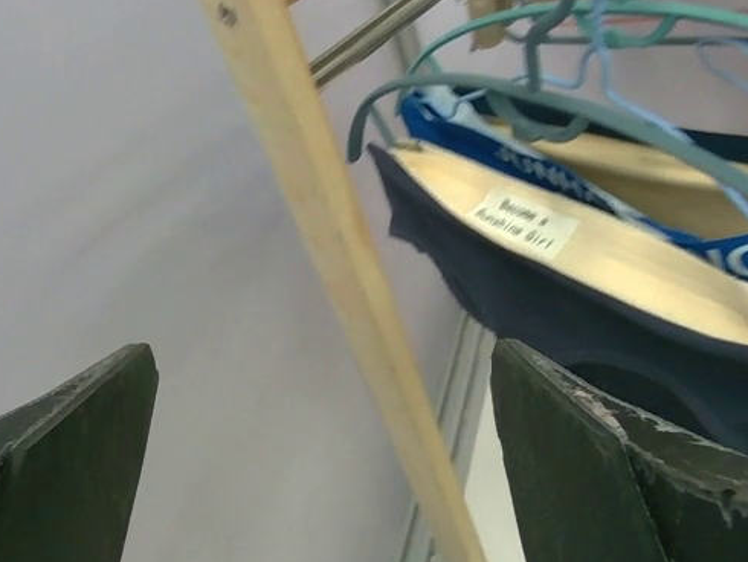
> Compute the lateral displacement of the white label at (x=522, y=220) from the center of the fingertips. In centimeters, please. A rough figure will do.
Right by 11 centimeters
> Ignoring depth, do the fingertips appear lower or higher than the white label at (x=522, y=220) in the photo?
Lower
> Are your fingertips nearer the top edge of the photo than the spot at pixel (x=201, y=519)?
Yes
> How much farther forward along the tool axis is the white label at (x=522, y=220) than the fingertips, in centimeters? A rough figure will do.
17 centimeters
